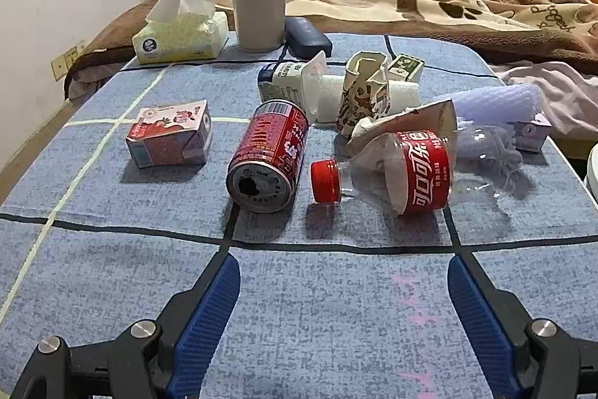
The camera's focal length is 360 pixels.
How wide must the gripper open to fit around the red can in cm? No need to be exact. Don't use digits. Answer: five centimetres
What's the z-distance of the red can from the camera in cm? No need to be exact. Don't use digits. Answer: twenty-three centimetres
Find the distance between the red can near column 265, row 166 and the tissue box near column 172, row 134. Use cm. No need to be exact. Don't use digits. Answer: ten centimetres
